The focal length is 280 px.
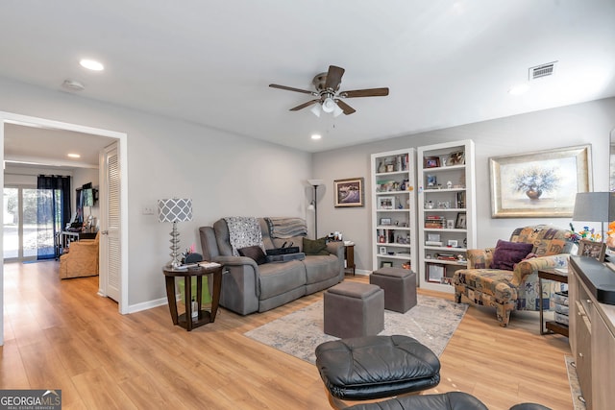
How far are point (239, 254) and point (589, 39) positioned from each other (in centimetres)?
402

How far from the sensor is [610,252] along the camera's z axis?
6.73 feet

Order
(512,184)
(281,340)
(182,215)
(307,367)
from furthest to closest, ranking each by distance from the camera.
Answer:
(512,184) → (182,215) → (281,340) → (307,367)

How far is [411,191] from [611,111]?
2.41 meters

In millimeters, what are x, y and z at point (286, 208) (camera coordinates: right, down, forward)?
(-403, 75, 5398)

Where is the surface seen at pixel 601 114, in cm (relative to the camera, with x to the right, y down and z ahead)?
(348, -107, 328)

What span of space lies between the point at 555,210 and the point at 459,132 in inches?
63.3

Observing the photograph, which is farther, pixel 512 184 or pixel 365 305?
pixel 512 184

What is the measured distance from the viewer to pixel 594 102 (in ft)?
10.9

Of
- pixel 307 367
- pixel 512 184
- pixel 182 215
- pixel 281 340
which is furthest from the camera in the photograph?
pixel 512 184

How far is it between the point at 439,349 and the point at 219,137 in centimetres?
391

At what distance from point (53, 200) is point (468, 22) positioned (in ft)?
32.5

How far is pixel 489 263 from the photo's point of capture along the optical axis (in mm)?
3492

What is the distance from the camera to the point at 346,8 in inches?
69.4

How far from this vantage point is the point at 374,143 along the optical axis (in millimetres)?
5125

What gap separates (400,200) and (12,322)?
5405mm

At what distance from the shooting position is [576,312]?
193 centimetres

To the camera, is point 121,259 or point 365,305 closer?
point 365,305

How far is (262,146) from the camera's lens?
4.98 metres

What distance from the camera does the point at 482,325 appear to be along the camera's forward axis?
286 centimetres

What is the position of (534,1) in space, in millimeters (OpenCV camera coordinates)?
(1421, -1273, 1729)

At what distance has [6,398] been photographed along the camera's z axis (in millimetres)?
1811
